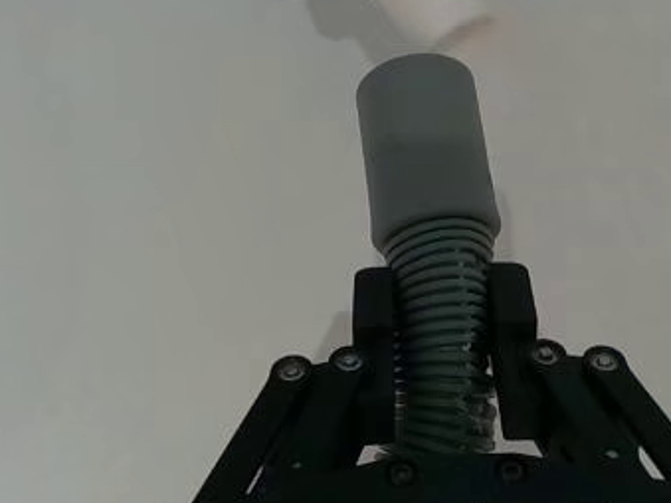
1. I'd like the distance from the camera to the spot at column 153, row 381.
The spot at column 153, row 381 lies at roughly 241 millimeters from the camera.
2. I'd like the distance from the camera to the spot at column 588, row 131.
The spot at column 588, row 131 lies at roughly 285 millimeters from the camera.
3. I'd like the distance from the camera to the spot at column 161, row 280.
The spot at column 161, row 280 lies at roughly 254 millimeters from the camera.
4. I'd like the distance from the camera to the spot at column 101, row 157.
The spot at column 101, row 157 lies at roughly 271 millimeters from the camera.
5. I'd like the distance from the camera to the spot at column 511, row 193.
The spot at column 511, row 193 lies at roughly 272 millimeters from the camera.
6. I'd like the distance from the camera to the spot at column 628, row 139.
The spot at column 628, row 139 lies at roughly 284 millimeters from the camera.
